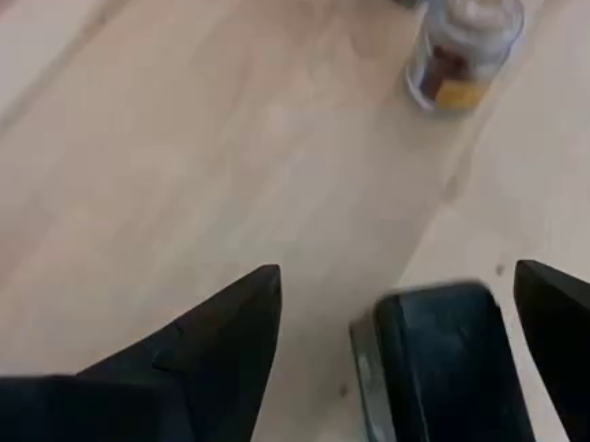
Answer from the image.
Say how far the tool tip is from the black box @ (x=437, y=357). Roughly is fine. Something like 2 centimeters.
